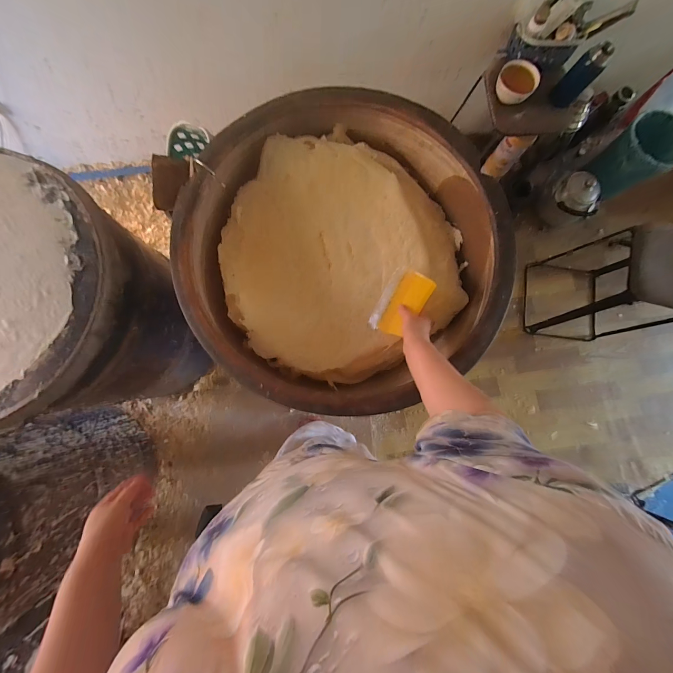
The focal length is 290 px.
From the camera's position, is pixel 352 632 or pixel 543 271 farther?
pixel 543 271

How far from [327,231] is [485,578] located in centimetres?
69.7

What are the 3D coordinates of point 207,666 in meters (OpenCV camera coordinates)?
(-0.083, 0.213, 0.190)

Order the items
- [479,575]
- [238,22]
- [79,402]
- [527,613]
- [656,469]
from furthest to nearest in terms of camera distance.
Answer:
1. [656,469]
2. [238,22]
3. [79,402]
4. [479,575]
5. [527,613]

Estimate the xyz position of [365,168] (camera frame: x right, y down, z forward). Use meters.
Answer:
(0.070, -0.410, 0.717)

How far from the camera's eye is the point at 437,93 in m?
1.179

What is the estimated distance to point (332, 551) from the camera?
206 mm

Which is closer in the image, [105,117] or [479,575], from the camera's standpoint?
[479,575]

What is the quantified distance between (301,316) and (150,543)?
124.2 centimetres

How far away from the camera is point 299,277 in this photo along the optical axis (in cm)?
70.7

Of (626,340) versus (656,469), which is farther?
(626,340)

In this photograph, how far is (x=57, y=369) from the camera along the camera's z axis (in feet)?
1.872

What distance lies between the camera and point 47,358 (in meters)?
0.566

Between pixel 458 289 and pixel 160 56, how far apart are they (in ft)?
3.965

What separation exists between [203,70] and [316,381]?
1.187 m

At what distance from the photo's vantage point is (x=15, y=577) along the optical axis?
0.681 meters

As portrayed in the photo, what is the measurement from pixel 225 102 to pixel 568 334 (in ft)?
5.678

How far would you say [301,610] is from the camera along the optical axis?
18.3 cm

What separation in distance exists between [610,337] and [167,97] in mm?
2111

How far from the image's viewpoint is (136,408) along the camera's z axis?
1239mm

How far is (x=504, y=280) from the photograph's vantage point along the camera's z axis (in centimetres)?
59.9

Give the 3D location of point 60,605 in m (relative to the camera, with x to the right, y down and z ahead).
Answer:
(-0.323, 0.315, 0.345)

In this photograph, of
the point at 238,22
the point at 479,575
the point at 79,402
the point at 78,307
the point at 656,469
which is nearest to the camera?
the point at 479,575
